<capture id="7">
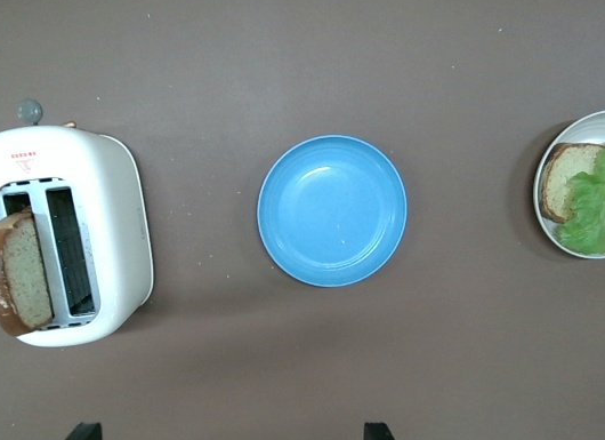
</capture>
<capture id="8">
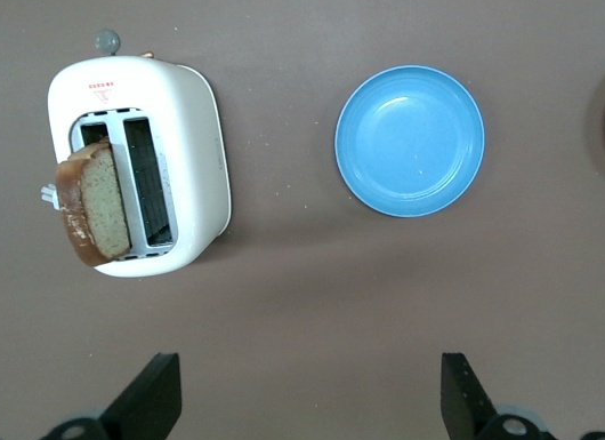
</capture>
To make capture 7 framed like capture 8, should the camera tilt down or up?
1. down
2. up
1
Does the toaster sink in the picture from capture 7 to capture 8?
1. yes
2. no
2
